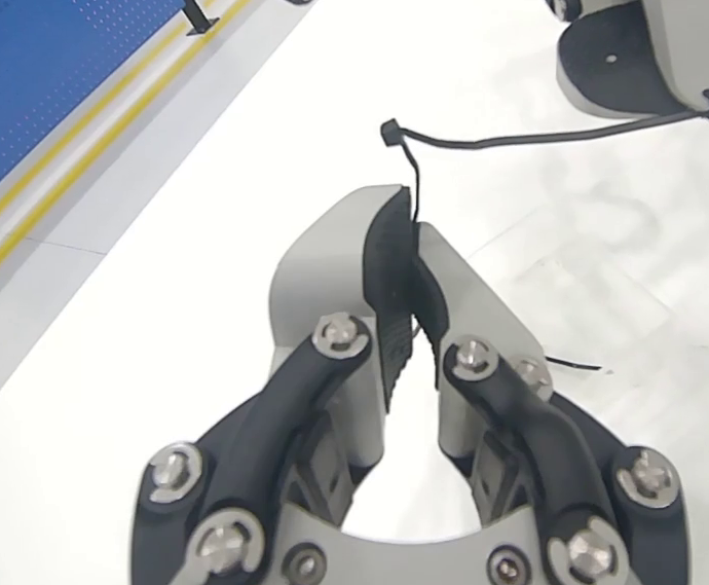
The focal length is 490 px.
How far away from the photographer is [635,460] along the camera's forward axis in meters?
0.07

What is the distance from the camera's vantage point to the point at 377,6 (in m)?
0.53

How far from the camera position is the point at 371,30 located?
0.51 metres

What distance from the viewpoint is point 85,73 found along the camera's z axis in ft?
6.58

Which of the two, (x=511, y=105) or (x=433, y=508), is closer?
(x=433, y=508)

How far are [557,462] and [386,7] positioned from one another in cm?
57.0

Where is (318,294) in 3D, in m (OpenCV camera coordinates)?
(-0.007, 0.000, 0.101)

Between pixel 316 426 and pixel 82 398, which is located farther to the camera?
pixel 82 398

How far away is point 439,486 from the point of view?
0.822 ft

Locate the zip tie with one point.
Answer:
(389,131)

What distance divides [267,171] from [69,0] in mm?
2063

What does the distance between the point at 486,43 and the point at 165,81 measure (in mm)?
2176

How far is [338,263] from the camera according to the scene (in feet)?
0.33

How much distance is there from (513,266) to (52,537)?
323 millimetres

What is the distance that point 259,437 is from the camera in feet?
0.26

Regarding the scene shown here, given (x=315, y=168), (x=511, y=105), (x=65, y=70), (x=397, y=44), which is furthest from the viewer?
(x=65, y=70)

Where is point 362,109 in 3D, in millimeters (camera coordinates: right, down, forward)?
(7, -168, 436)

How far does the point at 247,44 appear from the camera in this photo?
2.13 m
